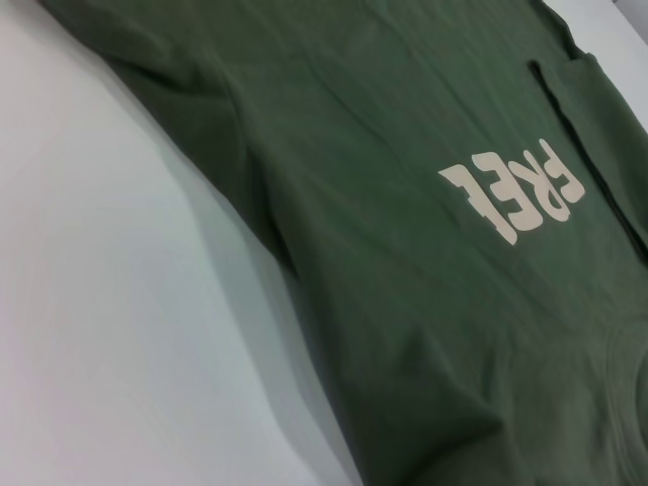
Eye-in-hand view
> What's the distance to the tabletop at (101,303) from the camera position?
Options: 0.35 metres | 0.18 metres
0.18 metres
> Please determine whether the surface at (318,318) is closer to the camera than the surface at (550,462).
Options: Yes | No
Yes
> Distance from camera to the surface at (417,433) minus distance to the surface at (70,414): what is it?
Options: 0.05 metres | 0.03 metres
0.05 metres
